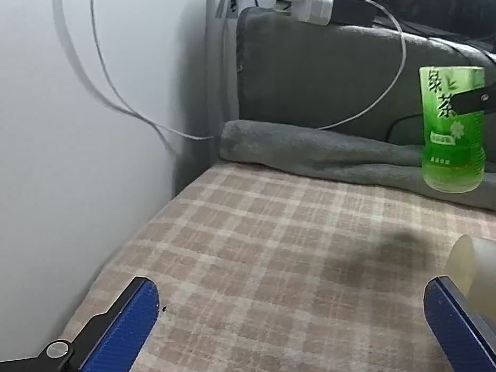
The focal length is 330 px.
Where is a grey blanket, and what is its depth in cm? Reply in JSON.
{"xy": [285, 147], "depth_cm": 42.3}
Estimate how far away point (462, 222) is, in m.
0.368
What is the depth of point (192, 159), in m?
0.490
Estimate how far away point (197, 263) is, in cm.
28.5
